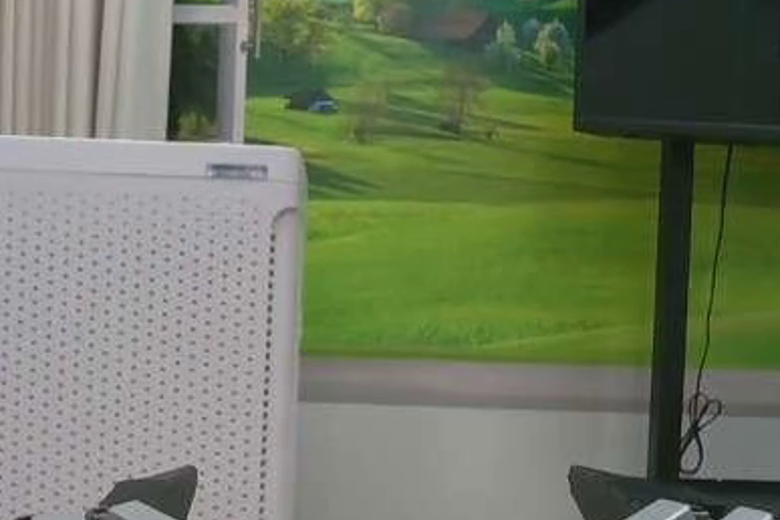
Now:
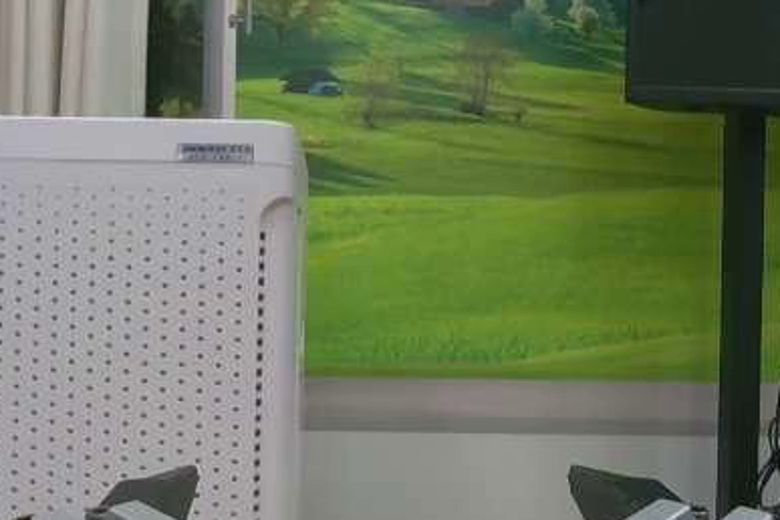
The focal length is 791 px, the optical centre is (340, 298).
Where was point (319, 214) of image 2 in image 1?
[316, 215]
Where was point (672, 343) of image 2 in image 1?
[616, 333]
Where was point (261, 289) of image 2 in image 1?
[270, 288]
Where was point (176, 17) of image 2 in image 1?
[194, 41]
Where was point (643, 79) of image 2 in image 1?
[586, 110]
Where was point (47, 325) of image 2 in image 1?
[101, 305]
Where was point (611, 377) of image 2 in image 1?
[564, 361]
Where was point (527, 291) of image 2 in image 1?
[493, 285]
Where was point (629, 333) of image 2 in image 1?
[580, 324]
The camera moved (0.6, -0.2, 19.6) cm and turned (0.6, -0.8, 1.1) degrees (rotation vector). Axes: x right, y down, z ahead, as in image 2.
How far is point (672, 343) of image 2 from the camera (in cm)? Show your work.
In image 1: (616, 333)
Lens distortion: small
Corrected for the turn = (616, 333) rotated by (-0.6, 0.8, -1.1) degrees = (629, 336)
Shift in x = 629 - 672 = -43 px
Pixels from centre = 629 - 340 = 289 px
Depth = (focal length * move right - pixels from centre * move ahead) / shift = (791 * 0.6 - 289 * 19.6) / (-43) = (474.6 - 5664.4) / (-43) = -5189.8 / (-43) = 120.7 cm
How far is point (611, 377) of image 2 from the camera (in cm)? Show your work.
In image 1: (564, 361)
Lens distortion: small
Corrected for the turn = (564, 361) rotated by (-0.6, 0.8, -1.1) degrees = (577, 365)
Shift in x = 577 - 611 = -34 px
Pixels from centre = 577 - 340 = 237 px
Depth = (focal length * move right - pixels from centre * move ahead) / shift = (791 * 0.6 - 237 * 19.6) / (-34) = (474.6 - 4645.2) / (-34) = -4170.6 / (-34) = 122.7 cm
